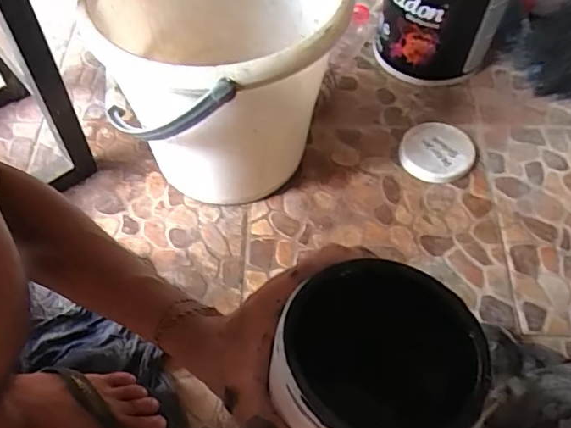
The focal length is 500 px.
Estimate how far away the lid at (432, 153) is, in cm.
72.1
